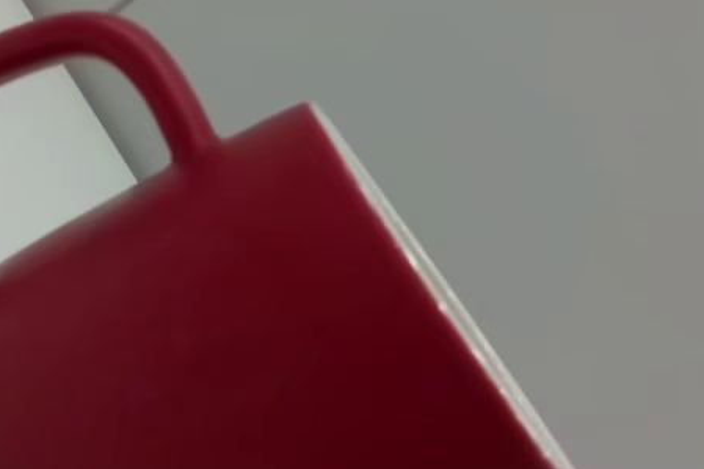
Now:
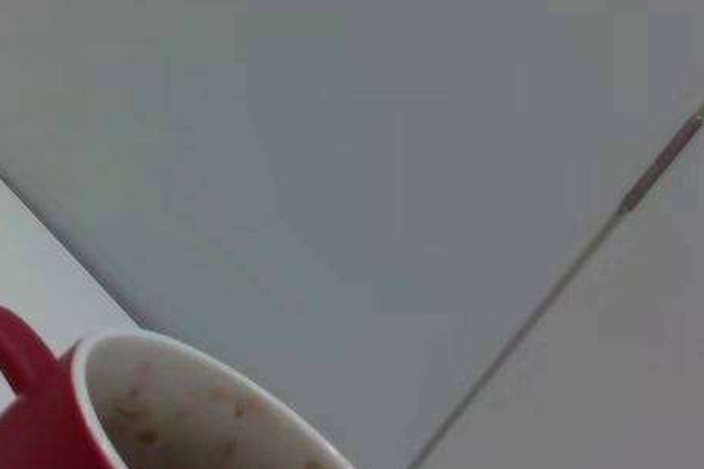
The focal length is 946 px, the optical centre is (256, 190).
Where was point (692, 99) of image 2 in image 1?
out of view
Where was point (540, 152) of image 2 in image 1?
out of view
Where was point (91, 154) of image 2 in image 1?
out of view
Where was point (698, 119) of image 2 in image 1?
out of view
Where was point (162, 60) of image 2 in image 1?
out of view
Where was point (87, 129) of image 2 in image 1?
out of view
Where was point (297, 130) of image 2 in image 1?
out of view
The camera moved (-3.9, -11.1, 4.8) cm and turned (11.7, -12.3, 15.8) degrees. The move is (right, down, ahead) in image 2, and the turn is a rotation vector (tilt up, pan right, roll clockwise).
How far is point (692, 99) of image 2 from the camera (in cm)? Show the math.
In image 1: out of view, so can't triangulate
Estimated depth ~ 44.2 cm
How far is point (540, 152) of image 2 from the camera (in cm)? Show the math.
In image 1: out of view, so can't triangulate
Estimated depth ~ 47.0 cm
